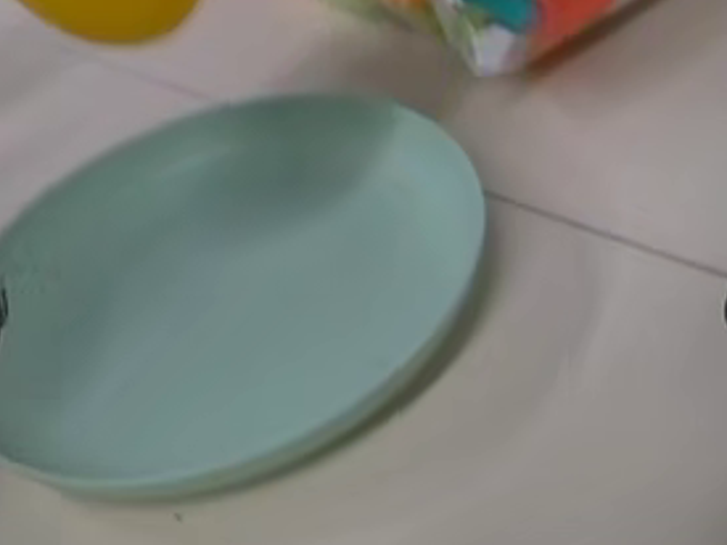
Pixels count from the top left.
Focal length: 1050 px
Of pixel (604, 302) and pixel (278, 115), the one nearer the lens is pixel (604, 302).
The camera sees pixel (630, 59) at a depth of 40.0 cm.
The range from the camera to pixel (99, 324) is 35.9 cm.
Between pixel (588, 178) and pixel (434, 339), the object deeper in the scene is pixel (588, 178).
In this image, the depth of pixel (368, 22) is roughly 47.1 cm.
